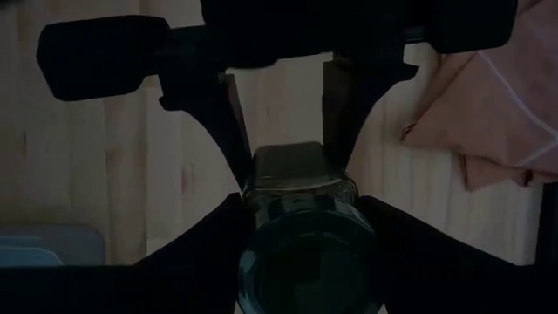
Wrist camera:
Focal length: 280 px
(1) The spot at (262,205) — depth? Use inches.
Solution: 3.8 inches from the camera.
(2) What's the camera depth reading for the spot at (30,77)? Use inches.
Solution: Maybe 12.9 inches.
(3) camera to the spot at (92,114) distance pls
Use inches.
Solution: About 13.2 inches.
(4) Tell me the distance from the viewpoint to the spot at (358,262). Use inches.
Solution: I'd estimate 3.2 inches.
